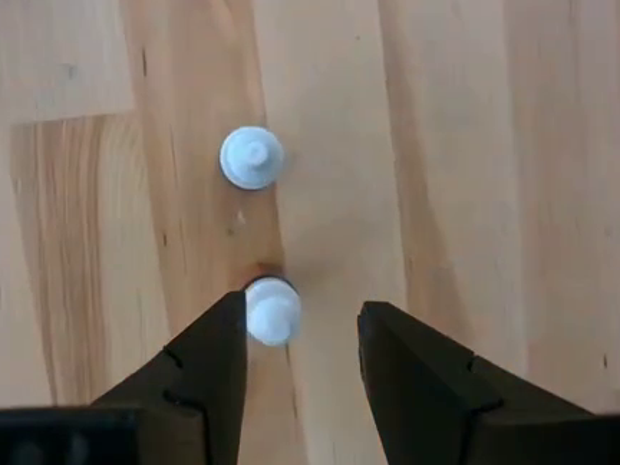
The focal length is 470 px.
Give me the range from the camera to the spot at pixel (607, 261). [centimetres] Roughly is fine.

Approximately 19 cm

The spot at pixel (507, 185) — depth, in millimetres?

Approximately 180 mm

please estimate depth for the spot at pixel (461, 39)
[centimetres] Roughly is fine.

Approximately 17 cm

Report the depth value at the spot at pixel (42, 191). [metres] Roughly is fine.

Approximately 0.15 m

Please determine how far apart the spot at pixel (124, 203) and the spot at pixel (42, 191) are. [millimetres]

Approximately 27 mm

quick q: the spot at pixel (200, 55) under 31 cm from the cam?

Yes

